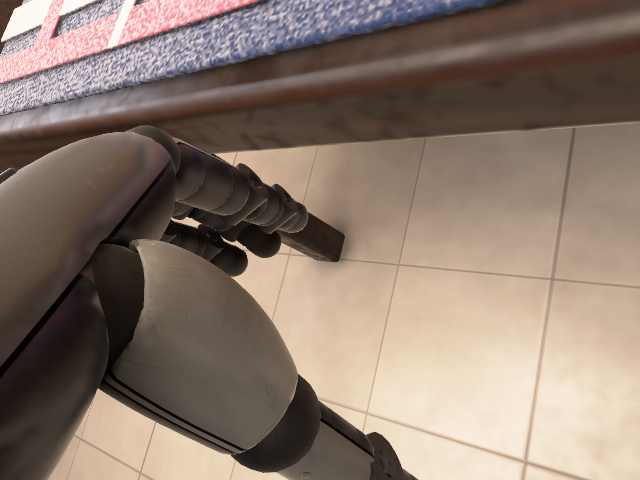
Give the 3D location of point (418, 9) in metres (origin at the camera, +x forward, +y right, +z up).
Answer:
(0.273, 0.052, 0.121)

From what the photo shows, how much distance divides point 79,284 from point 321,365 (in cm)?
107.3

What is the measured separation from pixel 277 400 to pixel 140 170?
4.7cm

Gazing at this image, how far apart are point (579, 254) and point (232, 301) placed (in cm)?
91.9

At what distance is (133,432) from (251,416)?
57.62 inches

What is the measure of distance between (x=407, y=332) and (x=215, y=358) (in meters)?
0.972

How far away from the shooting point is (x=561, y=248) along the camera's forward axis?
0.902 meters

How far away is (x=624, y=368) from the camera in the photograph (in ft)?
2.599

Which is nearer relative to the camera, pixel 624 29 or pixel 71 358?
pixel 71 358

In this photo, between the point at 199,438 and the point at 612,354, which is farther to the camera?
the point at 612,354

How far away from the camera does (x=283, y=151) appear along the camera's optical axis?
4.587 feet

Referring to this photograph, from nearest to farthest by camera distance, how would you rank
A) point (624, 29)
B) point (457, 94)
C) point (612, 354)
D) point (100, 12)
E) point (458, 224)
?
point (624, 29)
point (457, 94)
point (100, 12)
point (612, 354)
point (458, 224)

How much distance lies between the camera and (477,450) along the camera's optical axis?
875 millimetres

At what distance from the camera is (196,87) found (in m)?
0.389

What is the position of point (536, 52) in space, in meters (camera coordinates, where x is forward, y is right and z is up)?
(0.240, 0.099, 0.086)

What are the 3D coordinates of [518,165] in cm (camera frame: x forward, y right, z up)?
(99.8, 37.9, 14.2)

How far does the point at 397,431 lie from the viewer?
38.01 inches

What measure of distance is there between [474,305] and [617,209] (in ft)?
0.940

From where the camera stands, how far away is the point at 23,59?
598 millimetres

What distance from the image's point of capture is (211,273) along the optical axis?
0.271 ft

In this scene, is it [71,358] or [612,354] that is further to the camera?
[612,354]

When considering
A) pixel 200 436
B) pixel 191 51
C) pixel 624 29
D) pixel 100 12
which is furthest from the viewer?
pixel 100 12

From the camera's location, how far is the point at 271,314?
1236 mm
